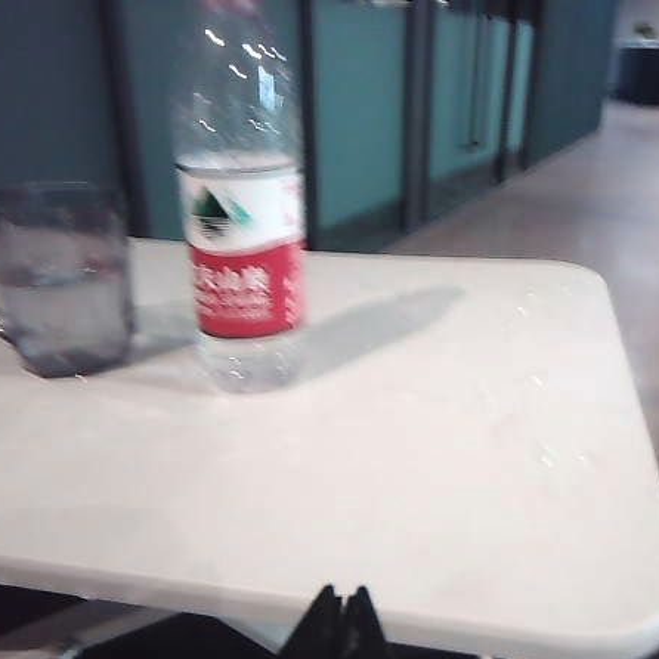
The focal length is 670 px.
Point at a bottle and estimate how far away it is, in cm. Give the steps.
Position in the image: (237, 141)
Edges: (182, 197), (301, 191)
Apparent span = sqrt((301 - 182)^2 + (197 - 191)^2) = 119 px
Actual span ≈ 6.1 cm
Distance from the camera = focal length * actual span / apparent span = 670 * 6.1 / 119 = 34.3 cm
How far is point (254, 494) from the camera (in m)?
0.307
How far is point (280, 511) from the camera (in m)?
0.296
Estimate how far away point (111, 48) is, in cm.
191.7
